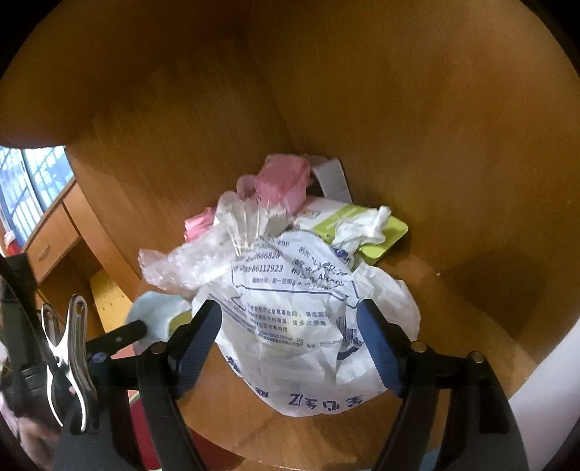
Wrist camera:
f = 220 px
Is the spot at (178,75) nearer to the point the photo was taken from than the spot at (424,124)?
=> no
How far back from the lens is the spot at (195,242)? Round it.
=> 28 centimetres
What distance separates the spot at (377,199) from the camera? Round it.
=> 20 centimetres
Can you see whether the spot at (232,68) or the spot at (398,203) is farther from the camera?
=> the spot at (232,68)
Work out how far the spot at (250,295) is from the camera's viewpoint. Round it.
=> 15 centimetres
